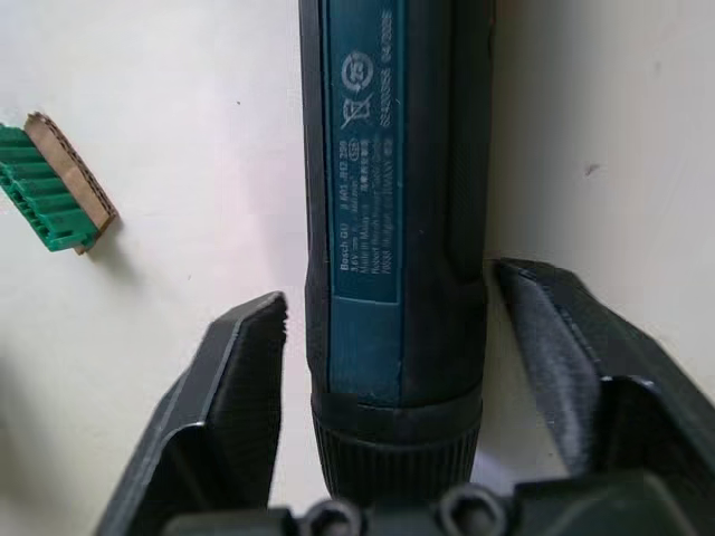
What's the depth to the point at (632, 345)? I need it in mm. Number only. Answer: 65
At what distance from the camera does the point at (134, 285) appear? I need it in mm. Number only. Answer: 148
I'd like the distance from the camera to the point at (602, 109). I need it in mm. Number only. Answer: 85
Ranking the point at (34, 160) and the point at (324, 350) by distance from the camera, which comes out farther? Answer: point at (34, 160)
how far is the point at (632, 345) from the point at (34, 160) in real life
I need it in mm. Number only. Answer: 177
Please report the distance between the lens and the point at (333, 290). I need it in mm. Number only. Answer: 85
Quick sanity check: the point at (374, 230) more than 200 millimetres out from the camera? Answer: No
